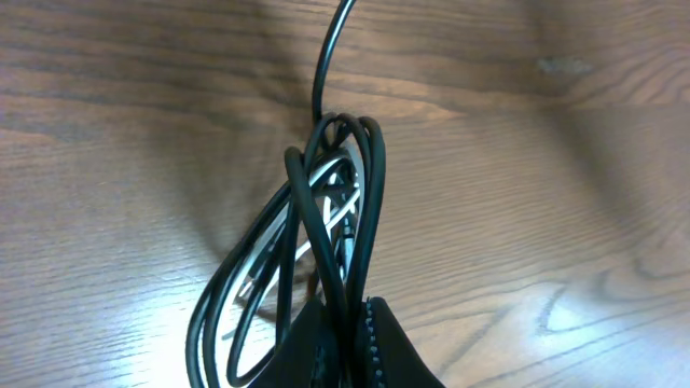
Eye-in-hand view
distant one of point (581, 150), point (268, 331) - point (581, 150)
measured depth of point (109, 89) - 0.195m
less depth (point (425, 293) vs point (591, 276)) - point (425, 293)
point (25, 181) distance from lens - 0.181m
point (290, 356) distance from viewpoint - 0.064m
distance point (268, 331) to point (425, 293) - 0.129m
